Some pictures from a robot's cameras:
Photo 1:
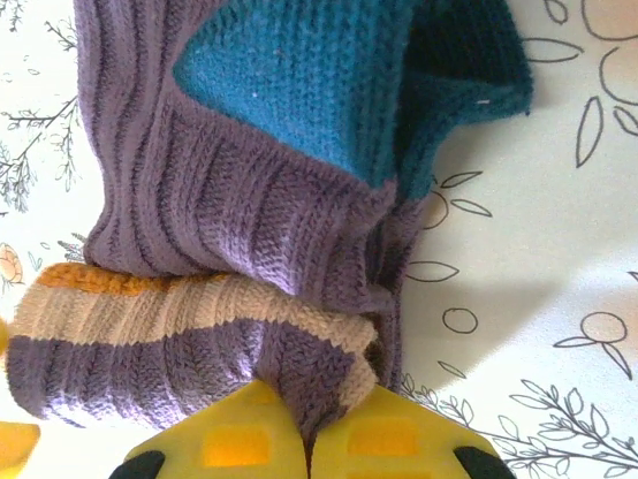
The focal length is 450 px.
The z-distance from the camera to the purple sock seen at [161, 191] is 8 centimeters.
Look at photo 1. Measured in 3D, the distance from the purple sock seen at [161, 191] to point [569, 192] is 7 centimeters.
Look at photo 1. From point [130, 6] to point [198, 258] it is 5 centimeters.
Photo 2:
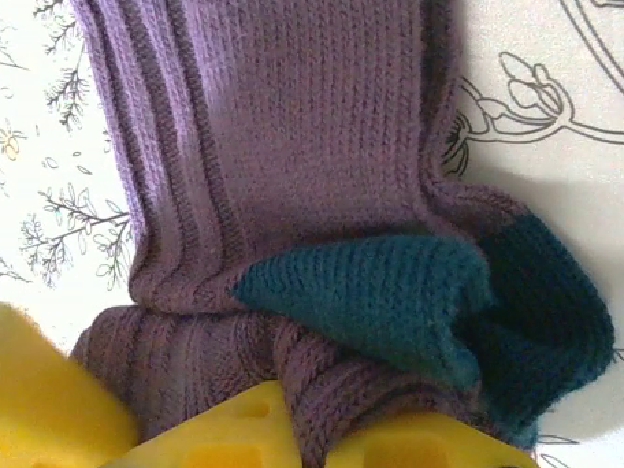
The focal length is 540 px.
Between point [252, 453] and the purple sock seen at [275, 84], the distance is 5 centimeters.
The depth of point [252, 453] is 7 centimeters.
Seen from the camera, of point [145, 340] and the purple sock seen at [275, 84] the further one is point [145, 340].
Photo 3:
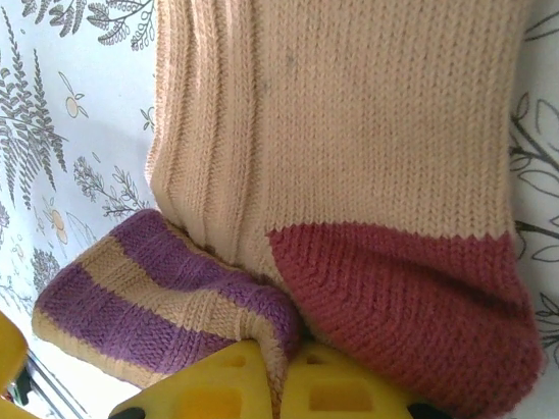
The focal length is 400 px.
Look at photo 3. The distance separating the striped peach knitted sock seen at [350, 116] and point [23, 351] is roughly 8 centimeters.
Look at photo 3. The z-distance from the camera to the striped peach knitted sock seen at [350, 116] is 7 centimeters.
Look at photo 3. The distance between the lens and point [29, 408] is 38 centimeters.
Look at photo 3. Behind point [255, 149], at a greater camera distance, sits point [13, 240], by 16 centimeters.
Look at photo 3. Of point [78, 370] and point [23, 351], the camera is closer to point [23, 351].
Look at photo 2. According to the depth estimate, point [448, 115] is 8 centimeters from the camera.
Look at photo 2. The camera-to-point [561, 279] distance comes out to 8 centimeters.
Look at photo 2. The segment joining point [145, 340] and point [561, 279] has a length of 8 centimeters.
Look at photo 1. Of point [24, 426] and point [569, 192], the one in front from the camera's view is point [569, 192].
